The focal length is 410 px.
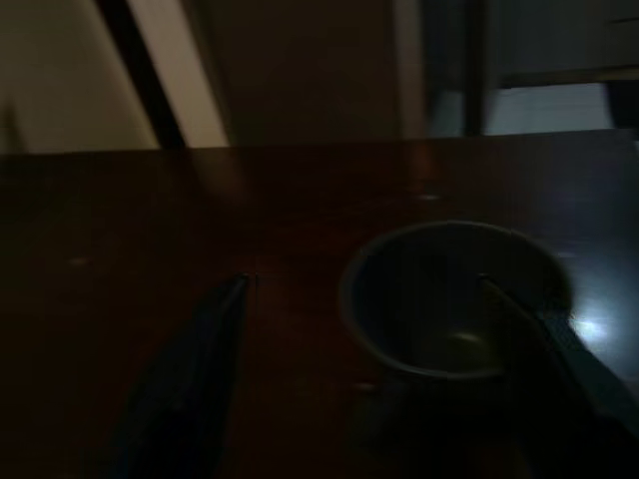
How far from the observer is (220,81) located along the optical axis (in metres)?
0.923

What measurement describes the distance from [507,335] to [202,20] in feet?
3.114

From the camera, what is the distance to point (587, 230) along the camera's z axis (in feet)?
0.904

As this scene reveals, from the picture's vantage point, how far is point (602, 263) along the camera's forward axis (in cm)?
25.0

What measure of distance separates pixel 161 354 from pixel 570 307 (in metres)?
0.143

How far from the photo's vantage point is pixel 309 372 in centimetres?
21.7

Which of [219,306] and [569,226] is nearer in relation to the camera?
[219,306]

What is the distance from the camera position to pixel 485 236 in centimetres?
19.2

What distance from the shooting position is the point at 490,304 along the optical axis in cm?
10.3

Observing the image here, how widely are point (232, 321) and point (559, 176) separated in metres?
0.329

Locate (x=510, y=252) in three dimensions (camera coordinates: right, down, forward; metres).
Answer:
(0.089, 0.009, 0.188)

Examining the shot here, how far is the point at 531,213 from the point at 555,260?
149 millimetres

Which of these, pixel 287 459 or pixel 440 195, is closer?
pixel 287 459

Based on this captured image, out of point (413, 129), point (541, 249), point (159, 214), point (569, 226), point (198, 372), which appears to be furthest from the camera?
point (413, 129)

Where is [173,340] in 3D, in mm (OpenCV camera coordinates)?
(-28, 21, 77)

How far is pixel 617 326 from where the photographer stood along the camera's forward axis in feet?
0.707

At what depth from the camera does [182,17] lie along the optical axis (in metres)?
0.834

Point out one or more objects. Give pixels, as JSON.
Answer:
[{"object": "bowl", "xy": [454, 299]}]
